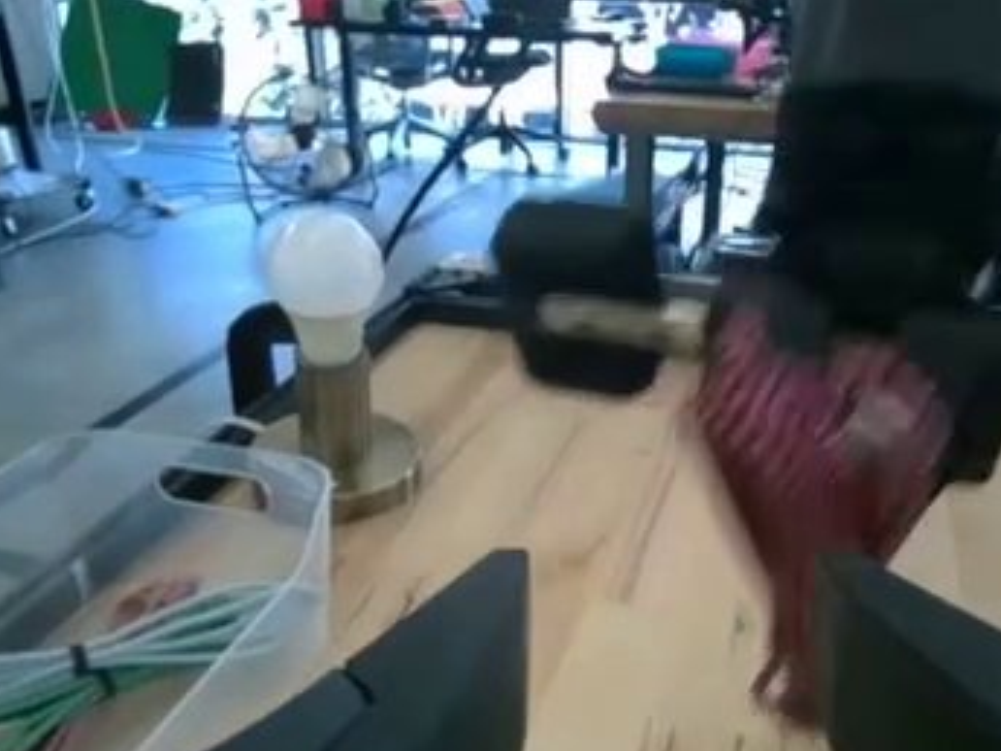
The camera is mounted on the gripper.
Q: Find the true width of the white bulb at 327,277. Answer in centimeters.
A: approximately 5.5 cm
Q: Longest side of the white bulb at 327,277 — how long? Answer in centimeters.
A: approximately 7.9 cm
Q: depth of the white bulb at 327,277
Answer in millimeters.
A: approximately 471 mm
